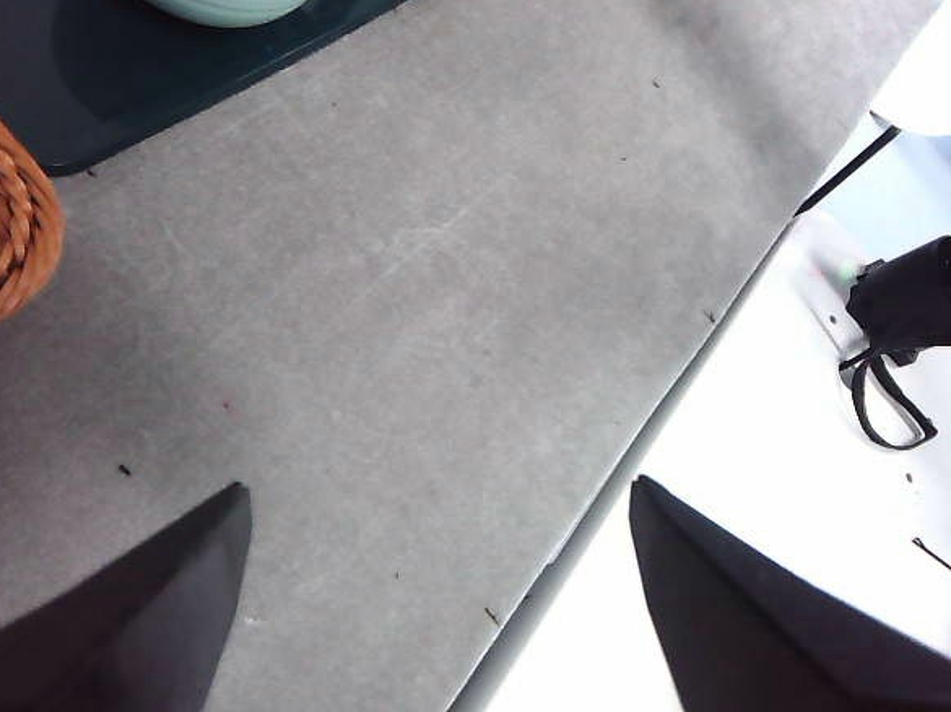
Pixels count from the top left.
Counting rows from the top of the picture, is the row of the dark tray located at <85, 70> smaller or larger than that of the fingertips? The row number is smaller for the dark tray located at <85, 70>.
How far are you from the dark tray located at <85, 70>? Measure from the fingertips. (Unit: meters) About 0.277 m straight-line.
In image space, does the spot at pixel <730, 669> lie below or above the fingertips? In the image, the spot at pixel <730, 669> is below the fingertips.
